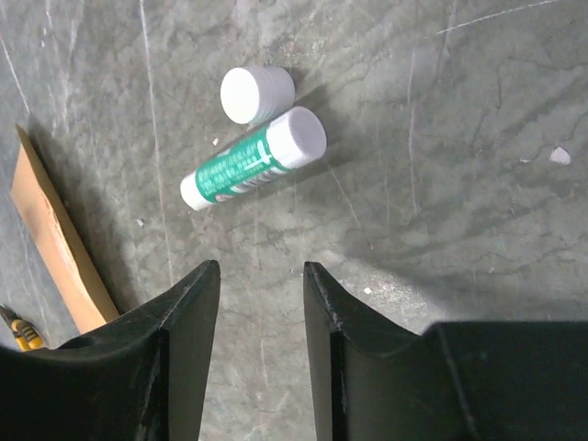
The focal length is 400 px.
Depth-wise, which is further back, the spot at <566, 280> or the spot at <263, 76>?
The spot at <263, 76>.
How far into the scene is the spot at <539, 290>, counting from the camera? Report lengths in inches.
About 4.7 in.
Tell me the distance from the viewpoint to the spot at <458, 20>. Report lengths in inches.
About 4.4 in.
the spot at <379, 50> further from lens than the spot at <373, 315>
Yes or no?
Yes.
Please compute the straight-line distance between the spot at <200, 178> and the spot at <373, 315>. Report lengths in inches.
About 4.2 in.
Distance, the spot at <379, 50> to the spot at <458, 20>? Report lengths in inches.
About 1.0 in.
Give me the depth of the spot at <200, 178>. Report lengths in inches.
About 6.8 in.
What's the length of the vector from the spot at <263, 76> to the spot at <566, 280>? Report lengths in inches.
About 4.5 in.
